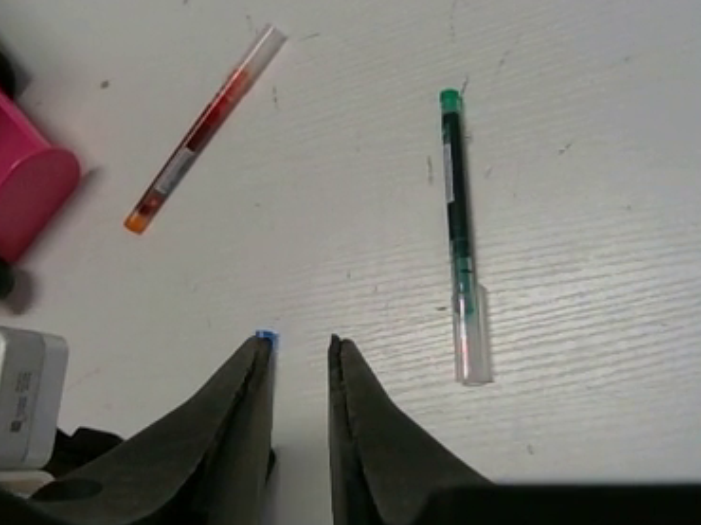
> After a 21 cm push forward along its pointing axis, is the end effector still shy of the green pen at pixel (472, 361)?
no
> To center the gripper on the green pen, go left or right? Tell me briefly.
Right, that's it.
